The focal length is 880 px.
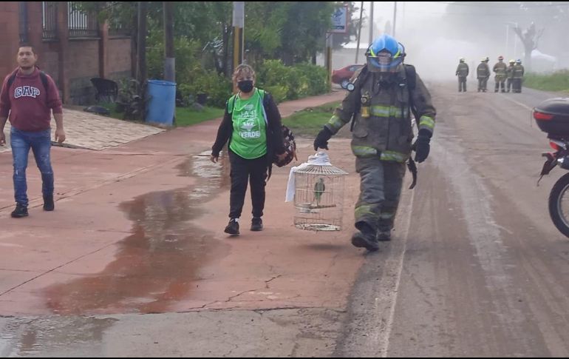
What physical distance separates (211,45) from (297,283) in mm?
23080

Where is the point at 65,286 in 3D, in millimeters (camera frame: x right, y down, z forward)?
(-1679, 816, 6754)

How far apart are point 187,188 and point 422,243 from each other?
13.5ft

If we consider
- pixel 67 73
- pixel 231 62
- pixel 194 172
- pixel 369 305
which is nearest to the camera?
pixel 369 305

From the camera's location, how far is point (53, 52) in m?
21.4

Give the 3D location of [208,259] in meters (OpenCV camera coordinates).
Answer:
(-0.66, 0.69, 7.62)

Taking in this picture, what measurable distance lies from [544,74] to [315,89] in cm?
2982

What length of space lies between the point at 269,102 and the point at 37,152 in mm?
2781

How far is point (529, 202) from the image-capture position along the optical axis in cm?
1052

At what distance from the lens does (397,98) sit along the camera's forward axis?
7.88 metres

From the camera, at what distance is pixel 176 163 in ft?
45.7

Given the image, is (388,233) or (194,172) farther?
(194,172)

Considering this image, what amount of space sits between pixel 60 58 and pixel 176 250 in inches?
585

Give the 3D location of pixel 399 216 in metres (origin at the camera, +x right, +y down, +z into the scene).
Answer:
(1.26, 0.41, 9.67)

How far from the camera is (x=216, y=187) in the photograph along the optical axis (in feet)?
38.1

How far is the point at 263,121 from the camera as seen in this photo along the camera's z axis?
27.7 ft

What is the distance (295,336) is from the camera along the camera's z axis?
5.52 metres

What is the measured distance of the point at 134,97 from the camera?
19438 millimetres

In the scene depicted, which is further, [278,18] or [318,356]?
[278,18]

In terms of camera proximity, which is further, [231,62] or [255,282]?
[231,62]

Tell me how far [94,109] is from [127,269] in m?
13.4

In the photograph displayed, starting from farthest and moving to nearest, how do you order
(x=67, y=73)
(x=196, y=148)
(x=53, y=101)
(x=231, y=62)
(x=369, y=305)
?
(x=231, y=62)
(x=67, y=73)
(x=196, y=148)
(x=53, y=101)
(x=369, y=305)

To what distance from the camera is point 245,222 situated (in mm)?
9344
